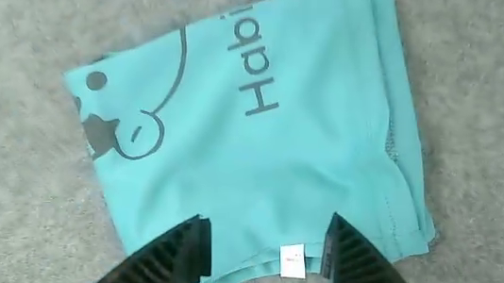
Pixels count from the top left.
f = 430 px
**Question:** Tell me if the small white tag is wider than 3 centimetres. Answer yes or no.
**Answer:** no

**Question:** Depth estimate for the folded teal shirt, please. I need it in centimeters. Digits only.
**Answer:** 23

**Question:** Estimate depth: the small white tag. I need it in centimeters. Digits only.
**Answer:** 23

